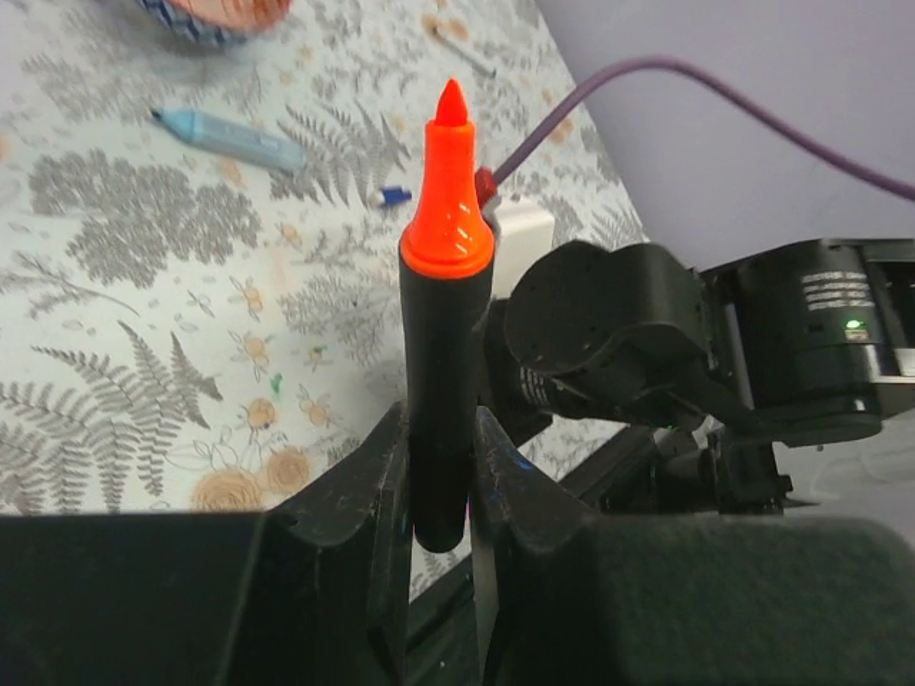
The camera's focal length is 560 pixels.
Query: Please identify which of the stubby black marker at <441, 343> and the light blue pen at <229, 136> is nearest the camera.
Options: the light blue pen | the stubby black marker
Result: the stubby black marker
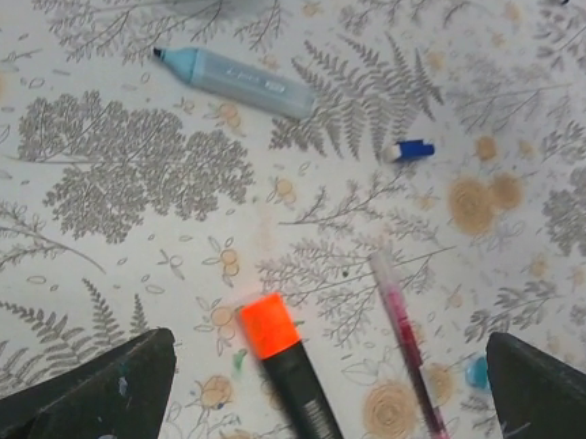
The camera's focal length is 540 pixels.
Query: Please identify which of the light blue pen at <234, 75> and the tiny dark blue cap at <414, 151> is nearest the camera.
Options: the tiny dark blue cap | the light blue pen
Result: the light blue pen
